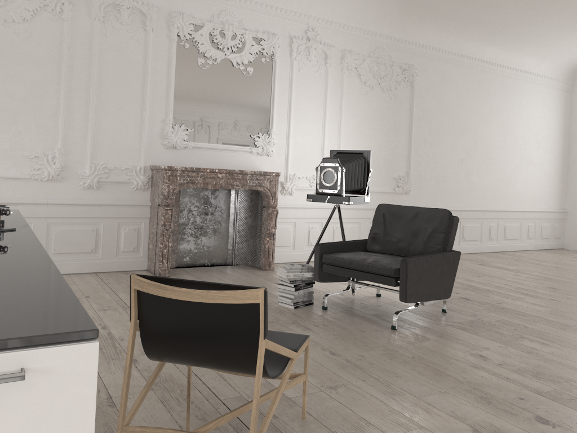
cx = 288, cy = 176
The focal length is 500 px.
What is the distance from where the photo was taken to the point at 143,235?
5.87 m

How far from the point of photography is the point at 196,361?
6.51ft

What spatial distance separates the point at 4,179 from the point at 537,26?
788cm

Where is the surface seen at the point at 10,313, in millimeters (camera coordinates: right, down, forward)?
(-530, 262, 952)

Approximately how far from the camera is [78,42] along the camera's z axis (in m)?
5.45

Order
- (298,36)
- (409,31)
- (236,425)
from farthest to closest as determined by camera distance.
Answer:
1. (409,31)
2. (298,36)
3. (236,425)

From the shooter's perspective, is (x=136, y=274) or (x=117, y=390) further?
(x=117, y=390)

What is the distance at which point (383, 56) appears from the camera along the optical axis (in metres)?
7.71

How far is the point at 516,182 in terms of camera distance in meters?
9.54

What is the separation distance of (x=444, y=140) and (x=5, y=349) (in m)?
8.33

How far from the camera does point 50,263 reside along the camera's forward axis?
1.46m

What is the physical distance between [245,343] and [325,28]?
5.97 metres

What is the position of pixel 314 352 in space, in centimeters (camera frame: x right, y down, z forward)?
(18, 119, 339)

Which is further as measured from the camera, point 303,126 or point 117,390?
point 303,126

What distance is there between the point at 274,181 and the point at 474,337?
3.09m

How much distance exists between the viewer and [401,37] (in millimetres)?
7881

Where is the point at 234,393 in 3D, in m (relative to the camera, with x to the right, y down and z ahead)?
(-0.29, 1.17, 2.68)

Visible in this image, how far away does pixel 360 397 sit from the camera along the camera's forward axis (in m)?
2.71

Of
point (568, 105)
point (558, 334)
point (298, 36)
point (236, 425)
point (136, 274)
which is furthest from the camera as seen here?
point (568, 105)

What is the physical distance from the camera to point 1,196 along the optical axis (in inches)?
201

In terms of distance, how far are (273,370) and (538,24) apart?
7.78m

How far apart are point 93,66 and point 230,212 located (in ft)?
7.96
